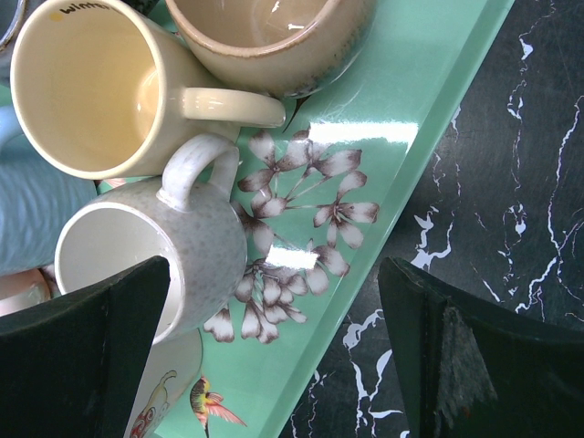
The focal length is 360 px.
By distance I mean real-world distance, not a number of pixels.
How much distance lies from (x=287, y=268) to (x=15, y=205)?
0.172 metres

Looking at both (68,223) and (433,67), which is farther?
(433,67)

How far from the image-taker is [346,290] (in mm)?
244

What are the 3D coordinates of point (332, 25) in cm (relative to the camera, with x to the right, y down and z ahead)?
(1.6, -8.0, 14.5)

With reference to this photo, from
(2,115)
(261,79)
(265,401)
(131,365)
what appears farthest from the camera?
(265,401)

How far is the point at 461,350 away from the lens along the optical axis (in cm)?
8.2

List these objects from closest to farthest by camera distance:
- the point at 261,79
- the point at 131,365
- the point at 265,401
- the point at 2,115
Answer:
1. the point at 131,365
2. the point at 261,79
3. the point at 2,115
4. the point at 265,401

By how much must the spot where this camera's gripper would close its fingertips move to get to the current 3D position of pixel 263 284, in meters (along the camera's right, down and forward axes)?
(-0.013, 0.028, 0.111)

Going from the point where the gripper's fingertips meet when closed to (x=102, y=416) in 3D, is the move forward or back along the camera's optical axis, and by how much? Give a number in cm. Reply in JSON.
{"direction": "back", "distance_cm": 5.6}

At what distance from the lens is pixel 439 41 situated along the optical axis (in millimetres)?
211

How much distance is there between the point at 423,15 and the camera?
210 millimetres

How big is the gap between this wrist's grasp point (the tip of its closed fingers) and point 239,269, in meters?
0.077

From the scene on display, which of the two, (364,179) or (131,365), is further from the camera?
(364,179)

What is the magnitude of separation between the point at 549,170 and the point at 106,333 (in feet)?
0.799

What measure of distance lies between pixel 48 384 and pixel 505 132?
244 mm

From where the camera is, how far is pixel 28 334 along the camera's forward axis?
0.067m

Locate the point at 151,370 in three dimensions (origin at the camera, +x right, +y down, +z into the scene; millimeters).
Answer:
(-85, 89, 214)

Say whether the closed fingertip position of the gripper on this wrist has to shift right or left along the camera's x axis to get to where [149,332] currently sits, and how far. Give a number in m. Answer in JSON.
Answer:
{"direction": "left", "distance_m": 0.043}

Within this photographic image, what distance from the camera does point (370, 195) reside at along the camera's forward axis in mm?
234

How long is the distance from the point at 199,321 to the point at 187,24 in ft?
0.481

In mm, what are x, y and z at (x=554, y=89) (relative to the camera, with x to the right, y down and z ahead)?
(152, -77, 206)

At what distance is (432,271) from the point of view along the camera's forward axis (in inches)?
9.36

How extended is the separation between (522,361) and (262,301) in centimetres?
21.4

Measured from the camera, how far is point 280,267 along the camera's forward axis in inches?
10.05

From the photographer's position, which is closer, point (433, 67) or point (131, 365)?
point (131, 365)

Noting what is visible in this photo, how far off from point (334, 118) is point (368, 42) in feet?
0.161

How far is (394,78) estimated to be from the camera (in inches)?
8.63
